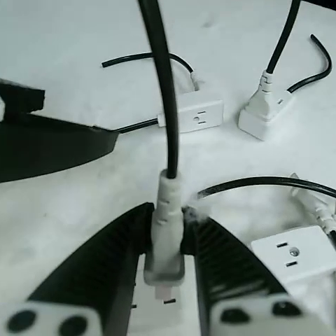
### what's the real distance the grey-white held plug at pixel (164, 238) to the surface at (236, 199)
Roughly 12.9 centimeters.

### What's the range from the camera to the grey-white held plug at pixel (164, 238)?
Roughly 11.9 centimeters.

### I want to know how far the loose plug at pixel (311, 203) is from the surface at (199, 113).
Roughly 11.1 centimeters.

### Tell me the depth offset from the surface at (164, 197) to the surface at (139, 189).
Roughly 13.9 centimeters.

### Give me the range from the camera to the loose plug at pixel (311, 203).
Roughly 21.5 centimeters.

